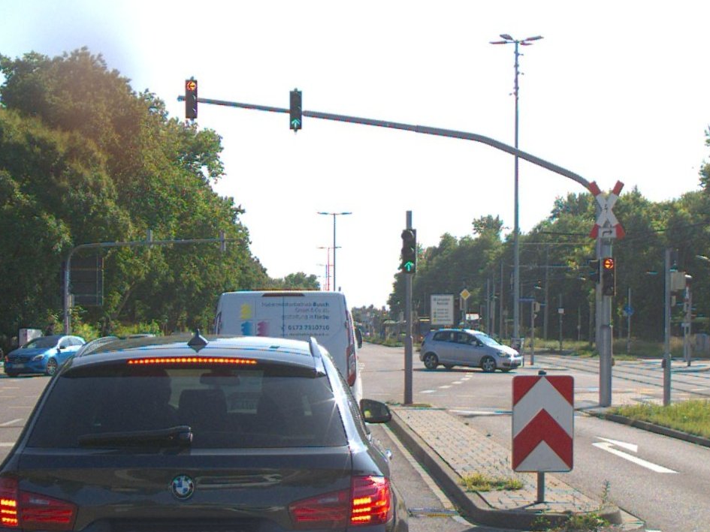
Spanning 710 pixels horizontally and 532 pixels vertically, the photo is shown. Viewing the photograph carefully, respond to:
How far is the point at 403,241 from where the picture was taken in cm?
2314

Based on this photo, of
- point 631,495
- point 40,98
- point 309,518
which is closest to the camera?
point 309,518

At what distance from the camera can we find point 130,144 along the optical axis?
215ft

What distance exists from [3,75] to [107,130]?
8.62m

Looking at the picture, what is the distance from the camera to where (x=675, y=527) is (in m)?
9.40

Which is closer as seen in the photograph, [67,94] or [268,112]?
[268,112]

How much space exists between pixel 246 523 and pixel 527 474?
25.0 feet

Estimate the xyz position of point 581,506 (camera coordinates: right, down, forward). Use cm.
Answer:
(182, 184, 973)

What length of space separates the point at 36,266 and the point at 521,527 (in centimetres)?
4890

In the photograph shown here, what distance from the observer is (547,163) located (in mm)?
27273

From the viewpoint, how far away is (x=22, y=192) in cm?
5701

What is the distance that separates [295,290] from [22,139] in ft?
149

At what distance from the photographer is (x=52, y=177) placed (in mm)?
57860

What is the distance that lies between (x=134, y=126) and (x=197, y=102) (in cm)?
4002

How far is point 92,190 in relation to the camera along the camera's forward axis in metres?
58.5

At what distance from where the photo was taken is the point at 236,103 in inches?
1067

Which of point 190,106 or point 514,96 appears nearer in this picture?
point 190,106

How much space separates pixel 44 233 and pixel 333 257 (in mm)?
26820

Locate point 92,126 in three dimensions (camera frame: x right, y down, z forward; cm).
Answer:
(-1345, -680, 6200)

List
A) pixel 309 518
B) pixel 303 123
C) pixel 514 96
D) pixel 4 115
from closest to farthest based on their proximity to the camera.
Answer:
pixel 309 518, pixel 303 123, pixel 514 96, pixel 4 115

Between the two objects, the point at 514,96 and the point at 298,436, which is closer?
the point at 298,436

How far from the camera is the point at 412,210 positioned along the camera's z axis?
2337 centimetres

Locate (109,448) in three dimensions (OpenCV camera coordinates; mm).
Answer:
(-925, 656, 4514)
